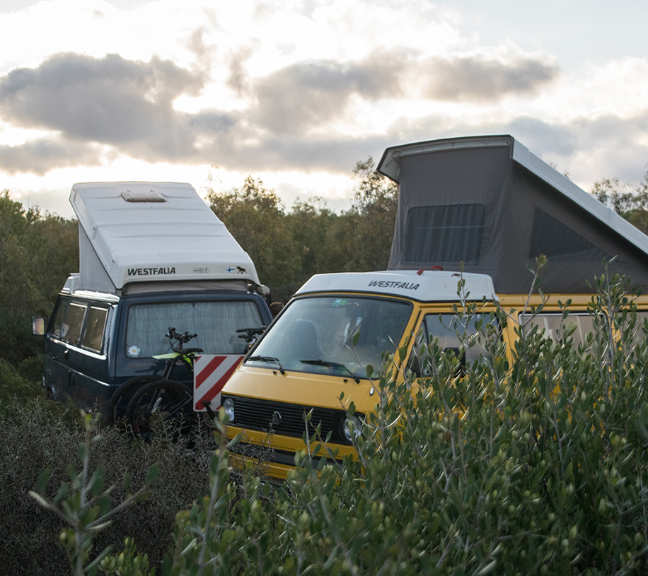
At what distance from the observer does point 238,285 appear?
8.05m

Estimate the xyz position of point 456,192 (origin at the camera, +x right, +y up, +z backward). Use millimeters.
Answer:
(1270, 915, -6782)

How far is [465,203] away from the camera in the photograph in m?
6.64

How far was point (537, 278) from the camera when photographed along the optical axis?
3.07m

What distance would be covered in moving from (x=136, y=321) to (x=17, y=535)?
12.0ft

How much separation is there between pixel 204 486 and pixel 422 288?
2256 millimetres

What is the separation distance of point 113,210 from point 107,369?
2448 millimetres

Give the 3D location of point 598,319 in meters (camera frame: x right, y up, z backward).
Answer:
(1.24, -0.14, -3.20)

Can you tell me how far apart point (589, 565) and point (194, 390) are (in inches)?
197

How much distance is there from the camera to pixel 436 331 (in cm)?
533

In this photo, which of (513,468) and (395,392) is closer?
(513,468)

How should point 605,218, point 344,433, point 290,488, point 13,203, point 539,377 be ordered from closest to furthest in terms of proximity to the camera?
point 290,488 < point 539,377 < point 344,433 < point 605,218 < point 13,203

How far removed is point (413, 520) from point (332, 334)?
3.84 m

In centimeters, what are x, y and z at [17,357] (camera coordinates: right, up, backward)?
(-691, -158, -1587)

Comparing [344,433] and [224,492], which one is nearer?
[224,492]

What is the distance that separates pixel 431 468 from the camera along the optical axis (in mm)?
2209

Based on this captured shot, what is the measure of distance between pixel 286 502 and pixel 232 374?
472 centimetres

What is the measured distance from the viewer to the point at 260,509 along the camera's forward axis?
186cm

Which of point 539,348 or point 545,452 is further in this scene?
point 539,348

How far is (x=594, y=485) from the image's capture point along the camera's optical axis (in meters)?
2.19

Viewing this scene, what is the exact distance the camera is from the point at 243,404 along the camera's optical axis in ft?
18.1

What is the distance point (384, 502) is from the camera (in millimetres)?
2138

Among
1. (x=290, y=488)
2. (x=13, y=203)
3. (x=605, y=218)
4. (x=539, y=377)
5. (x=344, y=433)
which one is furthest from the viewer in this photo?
(x=13, y=203)
